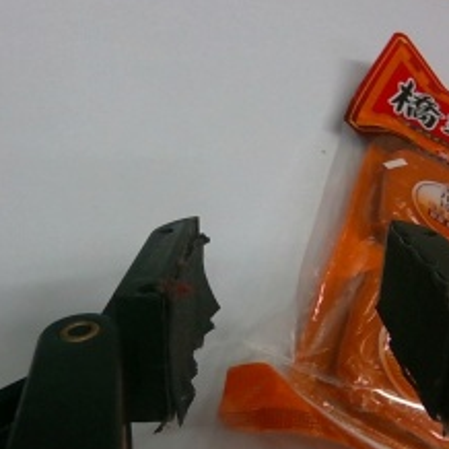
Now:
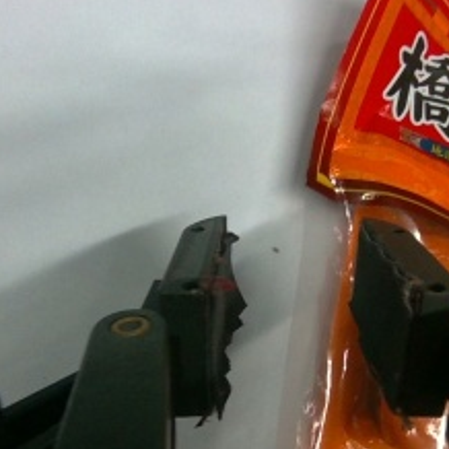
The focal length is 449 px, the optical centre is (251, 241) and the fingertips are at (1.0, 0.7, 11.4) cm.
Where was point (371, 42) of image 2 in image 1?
[381, 74]
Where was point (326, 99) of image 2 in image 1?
[355, 93]
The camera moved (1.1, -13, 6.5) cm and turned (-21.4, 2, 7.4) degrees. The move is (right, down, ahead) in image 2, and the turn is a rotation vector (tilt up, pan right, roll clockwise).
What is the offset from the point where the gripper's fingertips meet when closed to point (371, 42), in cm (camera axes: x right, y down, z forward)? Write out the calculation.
Match in image 1: (381, 74)
Lens distortion: small
With the camera's turn undone = (381, 74) rotated by (21.4, -2, -7.4) degrees = (355, -177)
Disparity in y = -177 - 42 = -219 px
Pixels from centre = -177 - 241 = -418 px
Depth = (focal length * move down - pixels from centre * move ahead) / disparity = (449 * (-13) - (-418) * 6.5) / (-219) = (-5837 - (-2717)) / (-219) = -3120 / (-219) = 14.2 cm
Right of the camera = (x - centre x) * depth / focal length = (371 - 251) * 14.2 / 449 = 3.8 cm
Down from the camera = (y - centre y) * depth / focal length = (42 - 241) * 14.2 / 449 = -6.3 cm
Offset = (right, down, depth) - fingertips = (3.8, -6.3, 14.2) - (1.0, 0.7, 11.4) = (2.8, -7.0, 2.8) cm
Between the fingers? no
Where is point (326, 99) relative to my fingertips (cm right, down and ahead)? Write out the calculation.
Match in image 1: (355, 93)
Lens distortion: small
With the camera's turn undone = (355, 93) rotated by (21.4, -2, -7.4) degrees = (324, -144)
Disparity in y = -144 - 99 = -243 px
Pixels from centre = -144 - 241 = -385 px
Depth = (focal length * move down - pixels from centre * move ahead) / disparity = (449 * (-13) - (-385) * 6.5) / (-243) = (-5837 - (-2502.5)) / (-243) = -3334.5 / (-243) = 13.7 cm
Right of the camera = (x - centre x) * depth / focal length = (326 - 251) * 13.7 / 449 = 2.3 cm
Down from the camera = (y - centre y) * depth / focal length = (99 - 241) * 13.7 / 449 = -4.3 cm
Offset = (right, down, depth) - fingertips = (2.3, -4.3, 13.7) - (1.0, 0.7, 11.4) = (1.3, -5.0, 2.3) cm
Between the fingers? no
